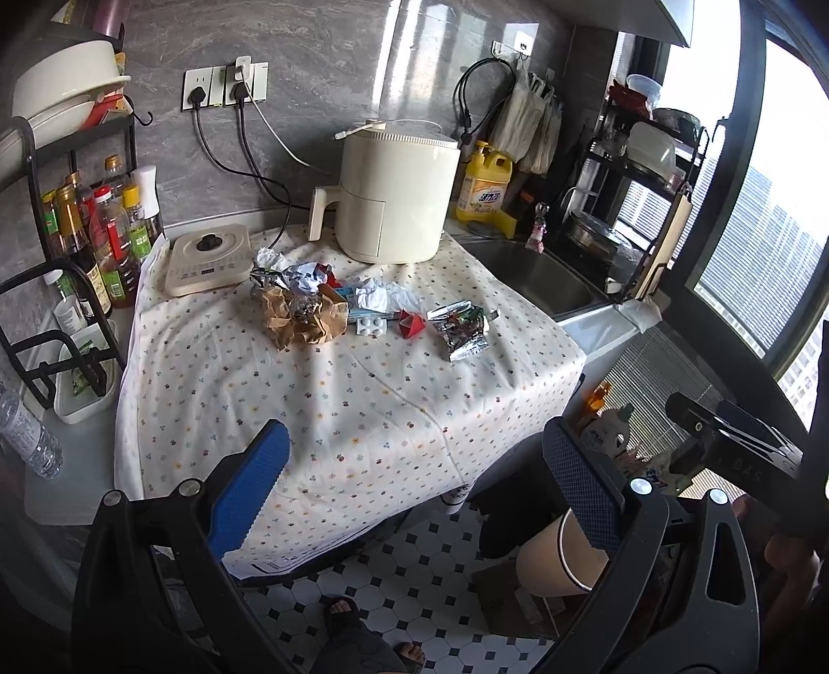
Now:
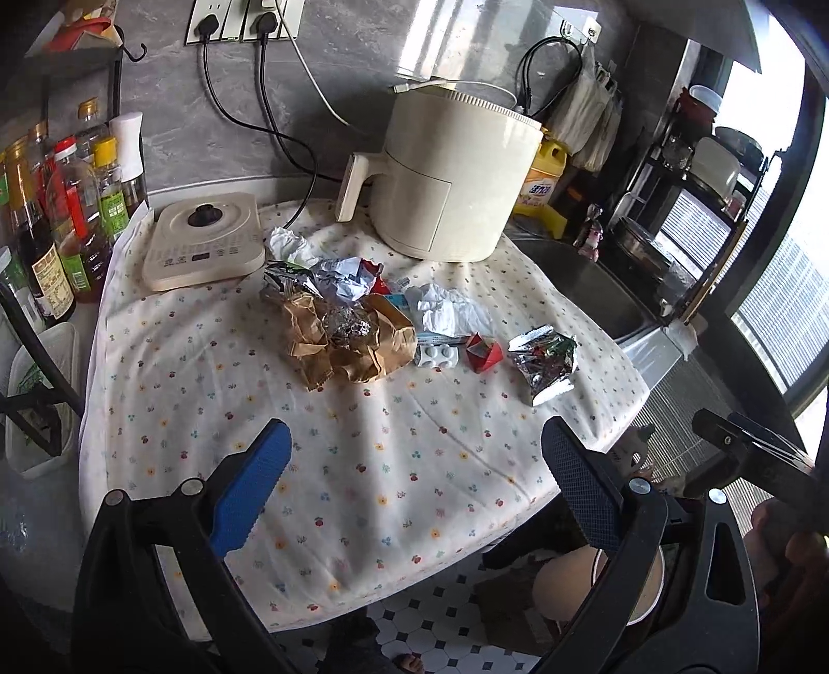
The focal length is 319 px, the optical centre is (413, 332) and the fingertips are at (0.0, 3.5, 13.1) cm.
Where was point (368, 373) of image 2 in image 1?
[318, 336]
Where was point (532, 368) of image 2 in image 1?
[451, 334]
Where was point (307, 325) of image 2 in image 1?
[278, 306]
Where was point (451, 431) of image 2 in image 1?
[378, 376]
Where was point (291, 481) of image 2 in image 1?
[262, 404]
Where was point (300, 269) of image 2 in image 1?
[274, 272]
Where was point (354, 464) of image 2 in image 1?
[303, 392]
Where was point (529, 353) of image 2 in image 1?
[446, 321]
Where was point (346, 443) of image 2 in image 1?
[301, 381]
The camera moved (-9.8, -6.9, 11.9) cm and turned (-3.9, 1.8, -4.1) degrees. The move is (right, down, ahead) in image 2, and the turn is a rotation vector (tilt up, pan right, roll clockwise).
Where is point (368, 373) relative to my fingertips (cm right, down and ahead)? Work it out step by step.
Same point in image 1: (318, 336)
Lens distortion: small
Corrected for the turn = (318, 336) rotated by (3.9, -1.8, 4.1) degrees = (308, 307)
Shift in y = 307 - 373 = -66 px
Pixels from centre = 307 - 332 = -25 px
Depth = (focal length × move down - pixels from centre × move ahead) / shift = (319 × (-6.9) - (-25) × 11.9) / (-66) = (-2201.1 - (-297.5)) / (-66) = -1903.6 / (-66) = 28.8 cm
Right of the camera = (x - centre x) × depth / focal length = (368 - 413) × 28.8 / 319 = -4.1 cm
Down from the camera = (y - centre y) × depth / focal length = (373 - 332) × 28.8 / 319 = 3.7 cm
Offset = (right, down, depth) - fingertips = (-4.1, 3.7, 28.8) - (0.0, 3.5, 13.1) = (-4.1, 0.2, 15.7) cm
Would the fingertips close on that exact spot? no
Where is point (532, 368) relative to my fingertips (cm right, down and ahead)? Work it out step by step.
Same point in image 1: (451, 334)
Lens distortion: too large to triangulate
Estimated depth ≈ 35.6 cm
Right of the camera ≈ 14.0 cm
Down from the camera ≈ 4.3 cm
Offset = (right, down, depth) - fingertips = (14.0, 4.3, 35.6) - (0.0, 3.5, 13.1) = (14.0, 0.8, 22.5) cm
Would the fingertips close on that exact spot? no
